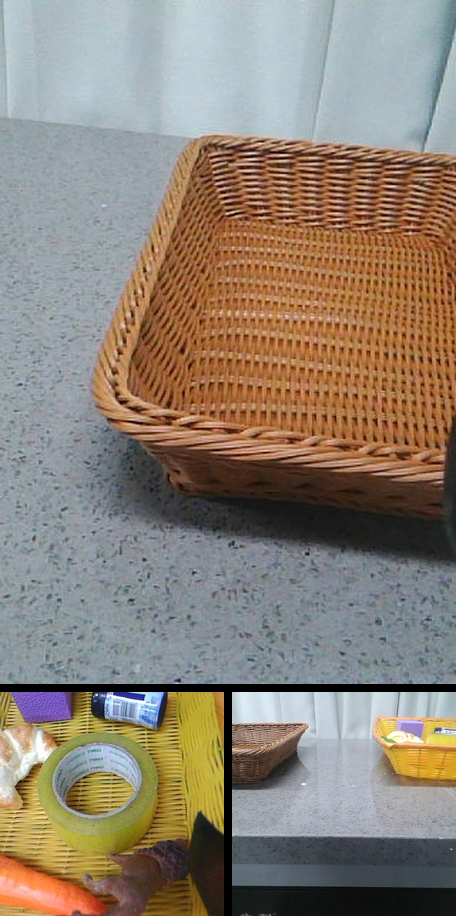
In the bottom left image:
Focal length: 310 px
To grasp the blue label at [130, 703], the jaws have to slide right.
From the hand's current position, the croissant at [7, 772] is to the left.
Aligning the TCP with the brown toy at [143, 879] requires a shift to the right.
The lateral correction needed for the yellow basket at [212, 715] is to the right.
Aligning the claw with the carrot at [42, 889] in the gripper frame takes 0.038 metres left and 0.118 metres down.
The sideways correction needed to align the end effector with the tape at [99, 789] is 0.012 metres right.
